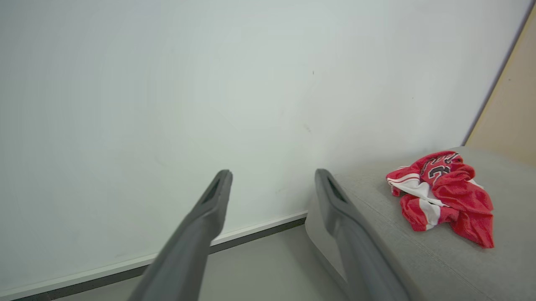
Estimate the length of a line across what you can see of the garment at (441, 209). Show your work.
True span ≈ 16.9 cm
Endpoints: (411, 224), (483, 189)
Span in the image = √((483 - 411)² + (224 - 189)²) = 80 px
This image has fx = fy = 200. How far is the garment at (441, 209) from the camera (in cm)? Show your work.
Distance = focal length × true span / span in the image = 200 × 16.9 / 80 = 42.2 cm
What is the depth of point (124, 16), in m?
0.34
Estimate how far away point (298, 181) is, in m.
0.75
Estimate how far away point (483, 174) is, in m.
0.63
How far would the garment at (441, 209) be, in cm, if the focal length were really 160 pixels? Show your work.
Distance = focal length × true span / span in the image = 160 × 16.9 / 80 = 33.8 cm
